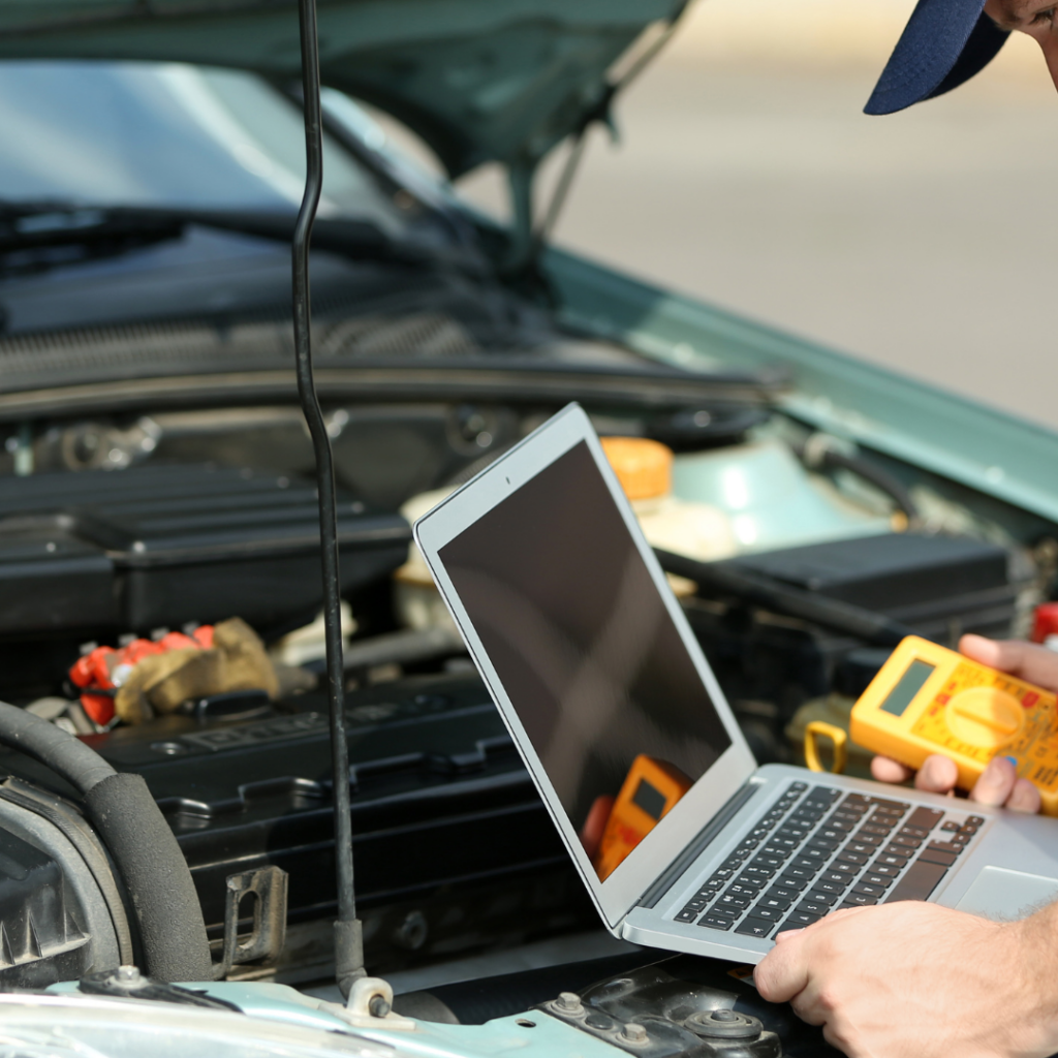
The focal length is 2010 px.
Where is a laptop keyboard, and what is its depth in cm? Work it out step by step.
Pixel: (828, 861)
Edge pixels: (675, 915), (982, 820)
Size in the image = √((982 − 675)² + (915 − 820)²) = 321 px
Physical size ≈ 16.9 cm
Depth = focal length × physical size ÷ size in the image = 2010 × 16.9 ÷ 321 = 105.8 cm
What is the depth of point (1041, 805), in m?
1.13
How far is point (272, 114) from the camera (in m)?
1.90
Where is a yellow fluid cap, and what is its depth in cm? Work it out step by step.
Pixel: (641, 466)
Edge pixels: (603, 437), (670, 491)
Size in the image = √((670 − 603)² + (491 − 437)²) = 86 px
Physical size ≈ 6.4 cm
Depth = focal length × physical size ÷ size in the image = 2010 × 6.4 ÷ 86 = 149.6 cm
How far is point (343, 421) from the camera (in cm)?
152.3
